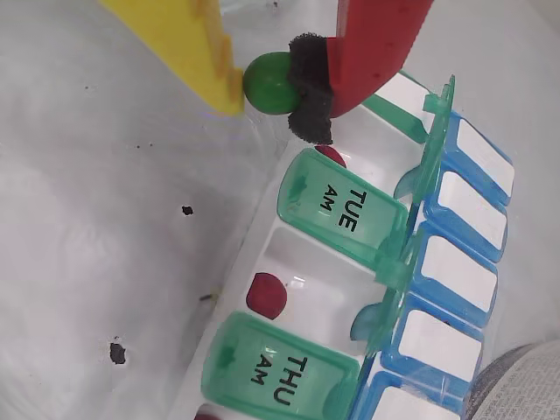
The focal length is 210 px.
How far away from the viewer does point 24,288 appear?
118 mm

